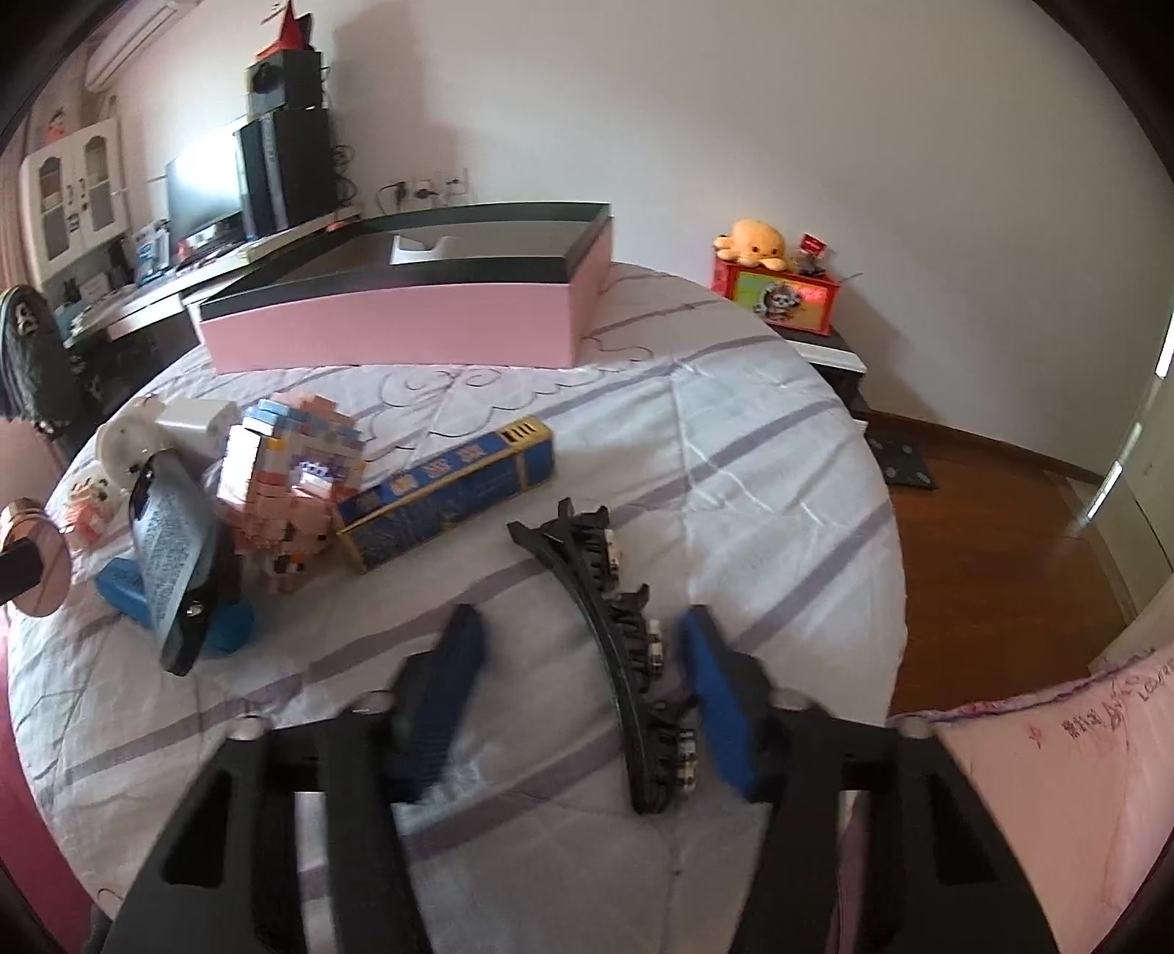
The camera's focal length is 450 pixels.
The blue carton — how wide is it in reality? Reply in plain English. I'd estimate 23 millimetres.
